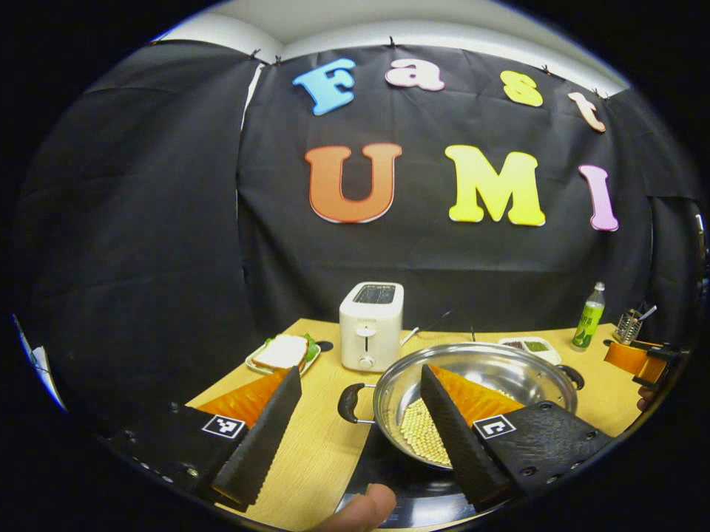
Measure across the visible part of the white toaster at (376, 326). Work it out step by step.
Real span ~ 10.9 cm
Edges: (340, 325), (400, 328)
Apparent span = sqrt((400 - 340)**2 + (328 - 325)**2) = 60 px
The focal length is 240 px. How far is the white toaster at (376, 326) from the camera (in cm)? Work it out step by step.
Depth = focal length * real span / apparent span = 240 * 10.9 / 60 = 43.6 cm
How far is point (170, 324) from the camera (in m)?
0.492
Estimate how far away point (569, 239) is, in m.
0.576
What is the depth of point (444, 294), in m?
0.695
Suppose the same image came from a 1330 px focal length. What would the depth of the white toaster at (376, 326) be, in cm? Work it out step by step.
Depth = focal length * real span / apparent span = 1330 * 10.9 / 60 = 241.6 cm
